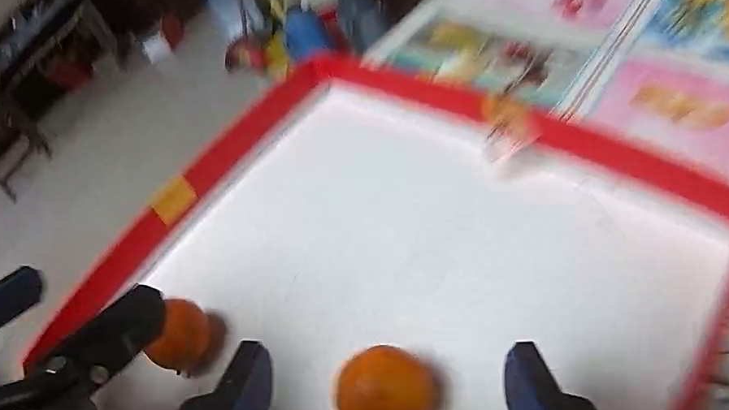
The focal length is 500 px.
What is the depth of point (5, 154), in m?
2.991
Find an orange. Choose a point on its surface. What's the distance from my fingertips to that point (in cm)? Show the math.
Where the fingertips would meet: at (391, 358), depth ~ 12.9 cm
Orange: at (386, 391), depth ~ 15.1 cm
Forward = object depth - fingertip depth = 15.1 - 12.9 = 2.2 cm
Right of the fingertips ~ -0.1 cm
Down from the fingertips ~ 1.7 cm
Total distance = sqrt(forward**2 + right**2 + down**2) = sqrt(2.2**2 + (-0.1)**2 + 1.7**2) = 2.8 cm
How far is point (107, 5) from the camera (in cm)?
334.1
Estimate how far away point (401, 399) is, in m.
0.150
